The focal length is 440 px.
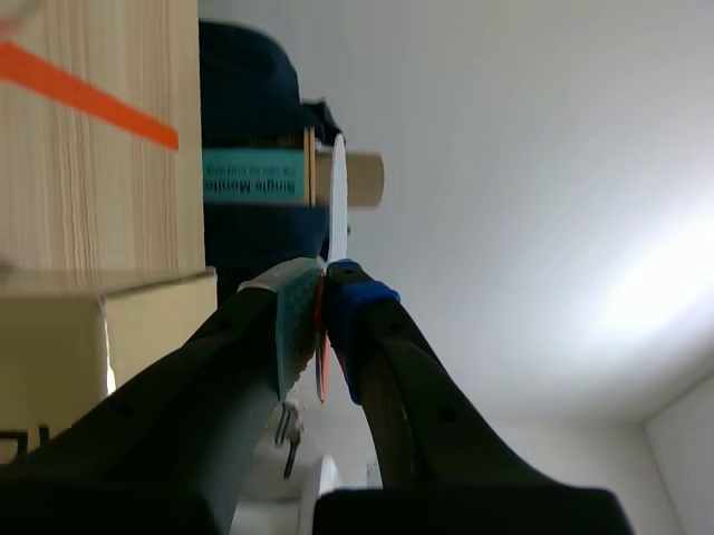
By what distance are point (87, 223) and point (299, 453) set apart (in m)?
2.300

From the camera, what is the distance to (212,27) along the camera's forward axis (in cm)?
55.0

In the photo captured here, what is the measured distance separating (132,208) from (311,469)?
197.4cm

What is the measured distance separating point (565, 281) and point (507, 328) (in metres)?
0.309

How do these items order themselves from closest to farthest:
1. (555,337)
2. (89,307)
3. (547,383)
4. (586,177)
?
1. (89,307)
2. (586,177)
3. (555,337)
4. (547,383)

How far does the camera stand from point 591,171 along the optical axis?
1.024m

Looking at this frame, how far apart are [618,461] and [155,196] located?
2546 mm

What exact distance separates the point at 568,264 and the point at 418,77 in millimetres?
758

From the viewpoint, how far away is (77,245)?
0.863ft

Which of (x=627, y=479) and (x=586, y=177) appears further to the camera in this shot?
(x=627, y=479)

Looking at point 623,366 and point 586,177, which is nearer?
point 586,177

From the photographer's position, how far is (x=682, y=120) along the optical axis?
0.919 meters

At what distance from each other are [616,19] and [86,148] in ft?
2.881

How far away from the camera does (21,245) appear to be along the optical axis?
0.220 meters

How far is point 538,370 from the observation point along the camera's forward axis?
1813 mm

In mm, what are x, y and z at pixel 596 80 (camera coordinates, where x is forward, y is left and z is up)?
(855, -460, 365)

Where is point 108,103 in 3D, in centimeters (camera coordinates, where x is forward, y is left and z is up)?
(29.6, 17.5, 11.1)

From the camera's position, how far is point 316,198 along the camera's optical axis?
0.572 m

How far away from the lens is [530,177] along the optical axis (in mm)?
1044

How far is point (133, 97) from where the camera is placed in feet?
1.071

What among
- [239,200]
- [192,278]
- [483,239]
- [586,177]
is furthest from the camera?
[483,239]

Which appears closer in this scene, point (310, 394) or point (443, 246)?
point (443, 246)

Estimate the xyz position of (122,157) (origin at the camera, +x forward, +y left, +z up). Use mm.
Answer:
(312, 174, 77)
